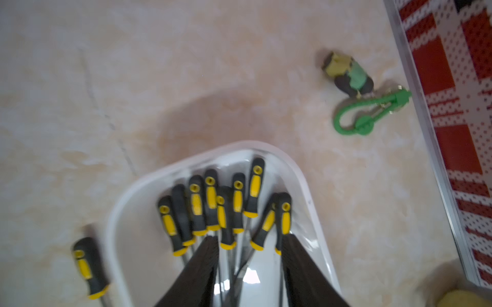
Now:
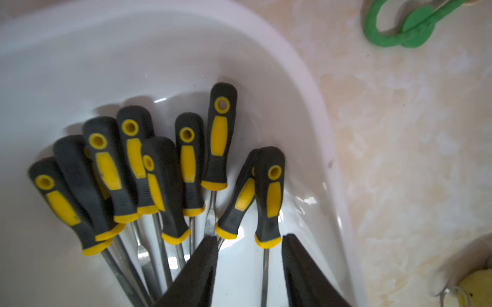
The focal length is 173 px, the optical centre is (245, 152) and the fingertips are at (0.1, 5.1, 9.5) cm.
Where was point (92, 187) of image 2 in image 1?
[185, 213]
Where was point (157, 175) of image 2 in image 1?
[225, 206]
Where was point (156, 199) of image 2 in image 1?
[221, 221]
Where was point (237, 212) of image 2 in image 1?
[263, 232]
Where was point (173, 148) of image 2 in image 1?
[231, 192]
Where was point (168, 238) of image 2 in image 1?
[223, 245]
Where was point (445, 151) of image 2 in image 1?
[399, 196]
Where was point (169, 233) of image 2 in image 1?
[225, 242]
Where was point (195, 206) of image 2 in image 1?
[239, 227]
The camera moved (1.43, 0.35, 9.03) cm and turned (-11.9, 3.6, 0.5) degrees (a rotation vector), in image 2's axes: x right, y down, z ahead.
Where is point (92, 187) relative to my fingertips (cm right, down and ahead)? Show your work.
In image 1: (185, 213)
Lens distortion: small
Without the rotation = (185, 213) rotated by (11.9, -3.6, -0.5) degrees = (176, 176)
Disparity in x = 176 − 92 = 84 px
Pixels from centre = 176 − 245 = -69 px
Depth = (focal length × move right − pixels from centre × move ahead) ÷ disparity = (173 × 1.43 − (-69) × 9.03) ÷ 84 = (247.39 − (-623.07)) ÷ 84 = 870.46 ÷ 84 = 10.4 cm
Right of the camera = (x − centre x) × depth ÷ focal length = (92 − 245) × 10.4 ÷ 173 = -9.2 cm
Down from the camera = (y − centre y) × depth ÷ focal length = (187 − 152) × 10.4 ÷ 173 = 2.1 cm
From the fingertips = (right, down, depth) − fingertips = (-9.2, 2.1, 10.4) − (0.1, 5.1, 9.5) = (-9.3, -3.0, 0.9) cm
If I closed now, would that point be between the fingertips? no
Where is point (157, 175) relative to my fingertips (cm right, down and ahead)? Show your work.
In image 1: (225, 206)
Lens distortion: small
Without the rotation = (225, 206) rotated by (11.9, -3.6, -0.5) degrees = (215, 169)
Disparity in x = 215 − 157 = 58 px
Pixels from centre = 215 − 245 = -30 px
Depth = (focal length × move right − pixels from centre × move ahead) ÷ disparity = (173 × 1.43 − (-30) × 9.03) ÷ 58 = (247.39 − (-270.9)) ÷ 58 = 518.29 ÷ 58 = 8.9 cm
Right of the camera = (x − centre x) × depth ÷ focal length = (157 − 245) × 8.9 ÷ 173 = -4.5 cm
Down from the camera = (y − centre y) × depth ÷ focal length = (175 − 152) × 8.9 ÷ 173 = 1.2 cm
From the fingertips = (right, down, depth) − fingertips = (-4.5, 1.2, 8.9) − (0.1, 5.1, 9.5) = (-4.6, -3.9, -0.6) cm
If I closed now, would that point be between the fingertips? no
